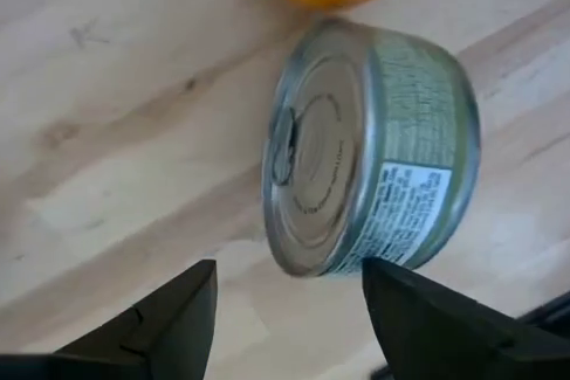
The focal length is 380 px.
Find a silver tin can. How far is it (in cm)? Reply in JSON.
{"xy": [369, 165], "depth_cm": 10.0}
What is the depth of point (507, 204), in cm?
23.1
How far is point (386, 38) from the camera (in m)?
0.111
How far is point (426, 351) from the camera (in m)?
0.074
